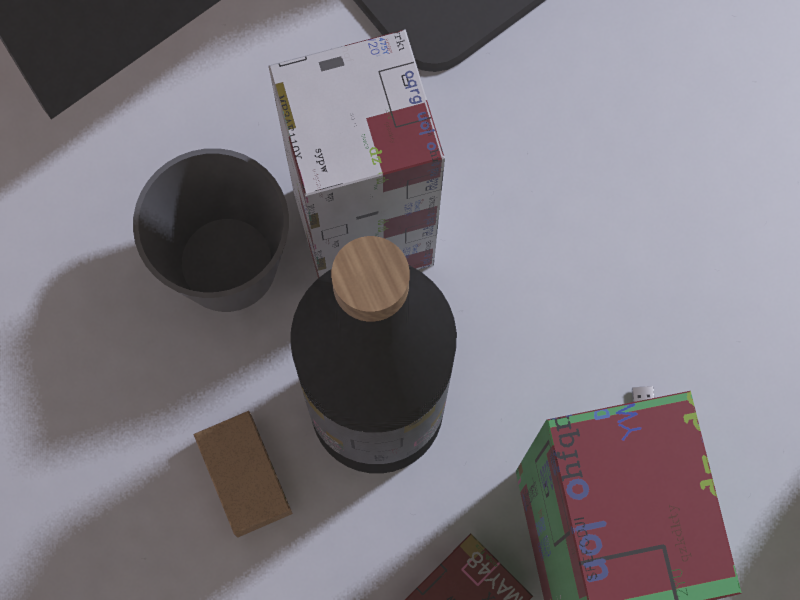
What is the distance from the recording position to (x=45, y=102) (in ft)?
2.65

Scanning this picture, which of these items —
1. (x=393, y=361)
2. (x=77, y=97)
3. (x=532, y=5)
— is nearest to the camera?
(x=393, y=361)

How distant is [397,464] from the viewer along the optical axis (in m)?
0.86

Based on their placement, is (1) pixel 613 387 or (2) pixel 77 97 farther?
(1) pixel 613 387

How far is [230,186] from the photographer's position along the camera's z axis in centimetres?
87.0

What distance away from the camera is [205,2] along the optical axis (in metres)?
0.83

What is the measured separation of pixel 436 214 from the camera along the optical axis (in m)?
0.81

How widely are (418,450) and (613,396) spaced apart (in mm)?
124

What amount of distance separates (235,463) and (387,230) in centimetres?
15.9

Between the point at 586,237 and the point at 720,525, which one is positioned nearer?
the point at 720,525

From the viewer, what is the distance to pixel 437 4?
937 millimetres

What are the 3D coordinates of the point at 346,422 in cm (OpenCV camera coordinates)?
(-2.5, 5.7, 71.9)

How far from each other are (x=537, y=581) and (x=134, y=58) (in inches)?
14.26

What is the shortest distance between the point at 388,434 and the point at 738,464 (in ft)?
0.80

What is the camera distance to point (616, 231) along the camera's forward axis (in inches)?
35.99

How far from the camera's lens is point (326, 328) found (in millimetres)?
667

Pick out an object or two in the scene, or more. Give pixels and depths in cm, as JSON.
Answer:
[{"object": "cup", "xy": [212, 227], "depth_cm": 90.9}]

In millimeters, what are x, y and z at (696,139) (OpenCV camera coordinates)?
(177, -96, 928)
